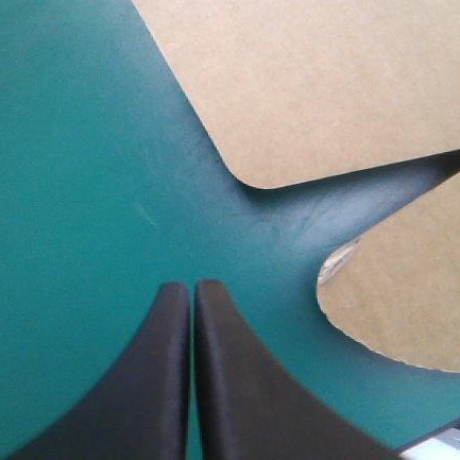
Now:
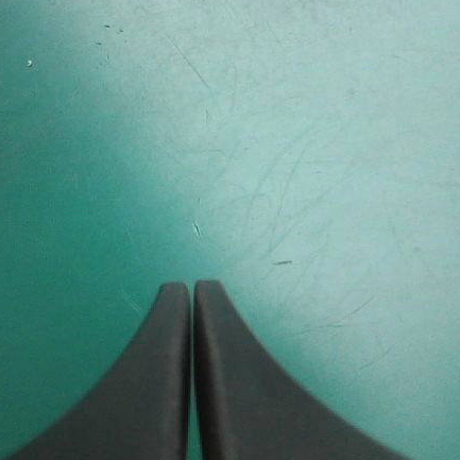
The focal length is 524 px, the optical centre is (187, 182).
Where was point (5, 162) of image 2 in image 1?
[10, 69]
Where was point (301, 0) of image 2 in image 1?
out of view
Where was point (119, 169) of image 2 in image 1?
[132, 76]
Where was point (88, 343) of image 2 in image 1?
[105, 257]
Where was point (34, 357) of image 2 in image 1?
[50, 270]
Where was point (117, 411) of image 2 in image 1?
on the gripper
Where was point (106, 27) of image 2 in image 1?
out of view
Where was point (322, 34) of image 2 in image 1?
out of view
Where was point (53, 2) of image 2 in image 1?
out of view
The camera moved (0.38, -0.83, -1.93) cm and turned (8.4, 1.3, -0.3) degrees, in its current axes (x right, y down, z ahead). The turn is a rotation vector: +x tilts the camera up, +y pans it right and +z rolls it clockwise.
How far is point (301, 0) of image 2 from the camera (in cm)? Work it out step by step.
Same point in image 1: out of view, so can't triangulate
Estimated depth ≈ 32.8 cm
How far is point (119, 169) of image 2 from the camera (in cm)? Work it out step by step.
Same point in image 1: (132, 76)
Lens distortion: small
Corrected for the turn = (132, 76) rotated by (-8.4, -1.3, 0.3) degrees = (121, 154)
Parallax in y = 154 - 169 = -15 px
Pixels from centre = 154 - 182 = -28 px
Depth = (focal length · move down - pixels from centre · move ahead) / parallax = (524 · (-0.83) - (-28) · (-1.93)) / (-15) = (-434.92 - 54.04) / (-15) = -488.96 / (-15) = 32.6 cm
